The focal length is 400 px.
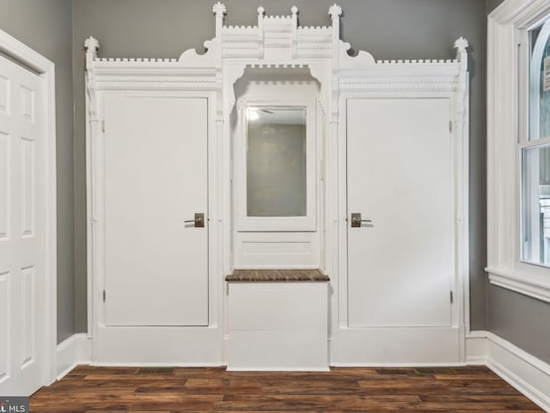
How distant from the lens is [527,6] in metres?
2.57

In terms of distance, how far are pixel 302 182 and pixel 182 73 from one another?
1.25m

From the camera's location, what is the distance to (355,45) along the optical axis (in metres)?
3.02

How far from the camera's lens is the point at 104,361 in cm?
297

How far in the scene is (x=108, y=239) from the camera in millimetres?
2990

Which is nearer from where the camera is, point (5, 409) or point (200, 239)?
point (5, 409)

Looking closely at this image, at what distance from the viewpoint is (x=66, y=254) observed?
2904mm

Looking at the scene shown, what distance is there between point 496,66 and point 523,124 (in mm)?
489

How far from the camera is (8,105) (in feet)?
7.59

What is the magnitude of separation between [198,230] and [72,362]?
4.36ft

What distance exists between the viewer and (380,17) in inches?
119

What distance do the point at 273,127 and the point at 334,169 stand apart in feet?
2.11

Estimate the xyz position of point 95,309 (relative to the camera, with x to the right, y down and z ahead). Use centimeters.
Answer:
(-134, 77, 299)

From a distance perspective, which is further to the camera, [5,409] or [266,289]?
[266,289]

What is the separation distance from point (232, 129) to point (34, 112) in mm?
1357

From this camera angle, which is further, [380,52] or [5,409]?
[380,52]

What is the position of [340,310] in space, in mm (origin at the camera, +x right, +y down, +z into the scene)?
(492, 782, 2980)

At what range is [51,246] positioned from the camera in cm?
270

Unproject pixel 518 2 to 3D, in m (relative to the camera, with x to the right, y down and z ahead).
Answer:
(1.60, -1.34, 2.61)

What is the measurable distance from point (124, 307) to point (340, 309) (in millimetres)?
1617

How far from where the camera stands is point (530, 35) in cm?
273
